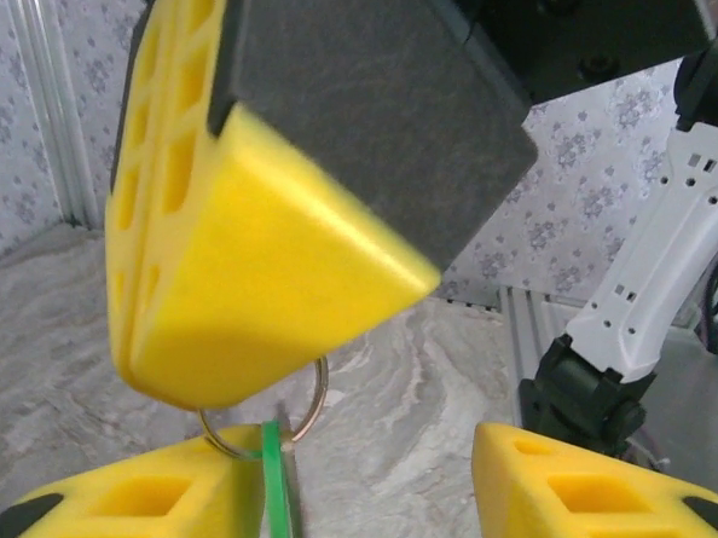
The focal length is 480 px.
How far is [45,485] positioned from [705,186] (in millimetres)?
565

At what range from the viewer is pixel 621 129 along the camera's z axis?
61.2 cm

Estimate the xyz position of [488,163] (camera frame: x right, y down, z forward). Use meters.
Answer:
(0.019, -0.016, 0.070)

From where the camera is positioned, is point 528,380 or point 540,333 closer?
point 528,380

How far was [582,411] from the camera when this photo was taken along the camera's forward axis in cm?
39.7

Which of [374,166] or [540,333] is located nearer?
[374,166]

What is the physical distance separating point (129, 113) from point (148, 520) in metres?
0.065

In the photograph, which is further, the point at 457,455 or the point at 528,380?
the point at 528,380

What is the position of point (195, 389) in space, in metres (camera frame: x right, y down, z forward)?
(-0.022, 0.016, 0.063)

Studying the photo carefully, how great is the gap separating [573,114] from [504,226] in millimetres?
179

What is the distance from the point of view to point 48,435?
44.4 cm

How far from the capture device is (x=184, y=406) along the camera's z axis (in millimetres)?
65

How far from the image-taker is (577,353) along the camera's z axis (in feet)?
1.342

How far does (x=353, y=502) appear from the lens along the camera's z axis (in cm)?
42.1

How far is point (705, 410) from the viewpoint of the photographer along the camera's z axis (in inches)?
22.10

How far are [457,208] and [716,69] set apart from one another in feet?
1.107

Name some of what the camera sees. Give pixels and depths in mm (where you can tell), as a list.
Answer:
- marble table [436, 386]: 553 mm
- green strip [273, 495]

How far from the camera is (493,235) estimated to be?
717 mm
